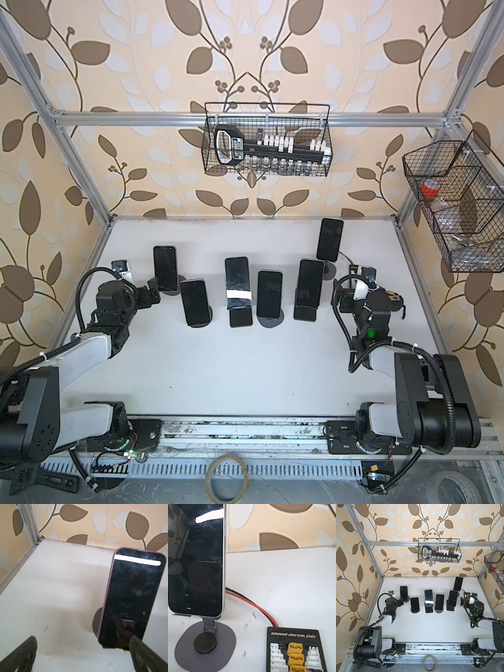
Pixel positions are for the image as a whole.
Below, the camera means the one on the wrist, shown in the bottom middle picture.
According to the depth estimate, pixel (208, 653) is 24.1 cm from the camera.
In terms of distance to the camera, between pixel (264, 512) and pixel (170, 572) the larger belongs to pixel (264, 512).
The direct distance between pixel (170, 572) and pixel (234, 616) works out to 12.5 cm.
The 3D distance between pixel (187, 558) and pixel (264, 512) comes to 28.8 cm.
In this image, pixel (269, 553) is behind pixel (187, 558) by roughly 24.1 cm.
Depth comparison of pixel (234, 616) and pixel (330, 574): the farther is pixel (330, 574).
